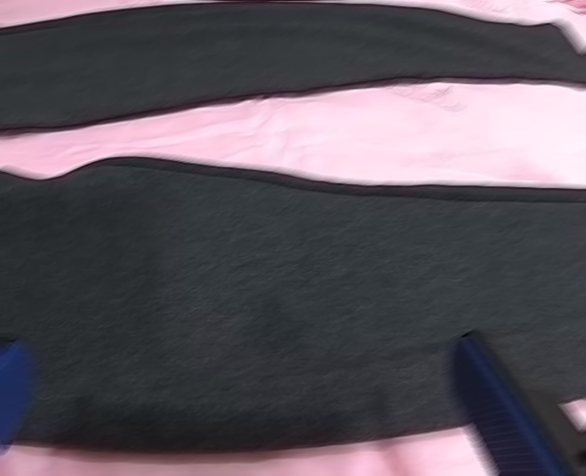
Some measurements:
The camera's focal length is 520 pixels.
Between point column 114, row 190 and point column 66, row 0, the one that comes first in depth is point column 114, row 190.
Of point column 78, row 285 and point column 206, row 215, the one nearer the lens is point column 78, row 285.
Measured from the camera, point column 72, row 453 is 16.0 centimetres away.
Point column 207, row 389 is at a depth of 17.9 centimetres.
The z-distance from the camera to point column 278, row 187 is 25.1 centimetres.
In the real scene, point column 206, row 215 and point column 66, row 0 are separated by 32.8 centimetres, point to point.
